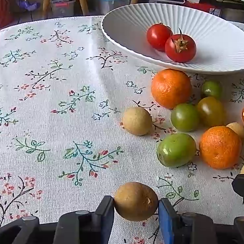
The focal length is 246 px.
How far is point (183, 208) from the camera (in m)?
0.18
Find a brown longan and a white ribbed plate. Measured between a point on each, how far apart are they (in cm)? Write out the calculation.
Brown longan: at (135, 201), depth ≈ 14.3 cm
White ribbed plate: at (225, 43), depth ≈ 31.2 cm
Gap across the image ≈ 22.1 cm
Depth gap = 31.2 - 14.3 = 16.9 cm
Distance = √(gap across the image² + depth gap²) = √(22.1² + 16.9²) = 27.8 cm
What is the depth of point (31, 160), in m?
0.20
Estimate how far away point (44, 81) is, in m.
0.27
